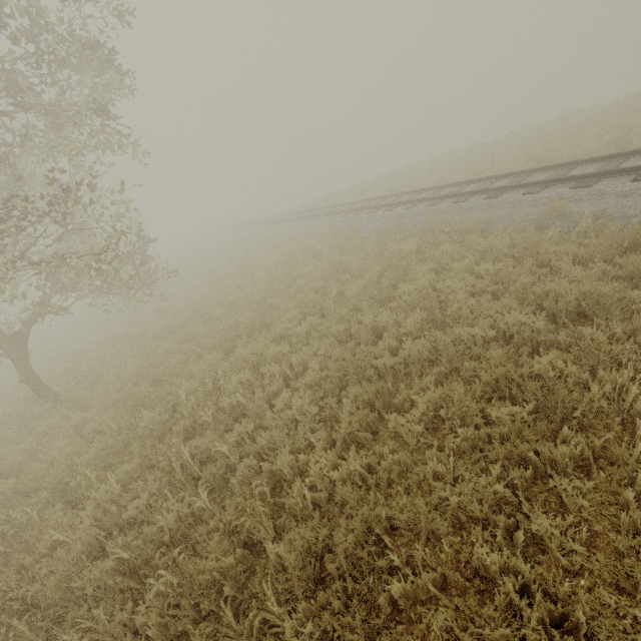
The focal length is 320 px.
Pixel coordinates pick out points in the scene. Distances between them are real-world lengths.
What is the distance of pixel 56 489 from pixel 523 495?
8179 millimetres

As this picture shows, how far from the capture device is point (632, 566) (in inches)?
100

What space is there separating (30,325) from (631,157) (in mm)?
18073

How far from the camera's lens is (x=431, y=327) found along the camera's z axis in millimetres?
6242

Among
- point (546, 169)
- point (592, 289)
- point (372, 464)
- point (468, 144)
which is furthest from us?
point (468, 144)

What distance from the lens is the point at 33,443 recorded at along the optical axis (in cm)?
797

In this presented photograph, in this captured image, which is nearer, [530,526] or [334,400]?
[530,526]

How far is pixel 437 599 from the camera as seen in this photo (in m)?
2.97

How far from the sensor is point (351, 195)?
83.0 feet

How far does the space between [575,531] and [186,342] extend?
10881 mm

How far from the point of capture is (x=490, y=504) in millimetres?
3318

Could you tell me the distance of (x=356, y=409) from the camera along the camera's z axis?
197 inches

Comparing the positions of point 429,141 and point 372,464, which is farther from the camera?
point 429,141

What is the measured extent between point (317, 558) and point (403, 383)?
302 centimetres

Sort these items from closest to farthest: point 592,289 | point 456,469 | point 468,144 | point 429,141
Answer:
point 456,469 → point 592,289 → point 468,144 → point 429,141

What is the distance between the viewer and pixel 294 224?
71.6 ft

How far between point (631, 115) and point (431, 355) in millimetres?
16985

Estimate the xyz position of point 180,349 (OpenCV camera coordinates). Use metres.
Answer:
(-4.38, 0.89, 10.04)

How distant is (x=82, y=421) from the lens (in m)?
8.09

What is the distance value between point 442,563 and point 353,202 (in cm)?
1873

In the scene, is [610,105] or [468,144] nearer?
[610,105]

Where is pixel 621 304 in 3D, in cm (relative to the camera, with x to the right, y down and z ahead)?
(434, -22, 462)
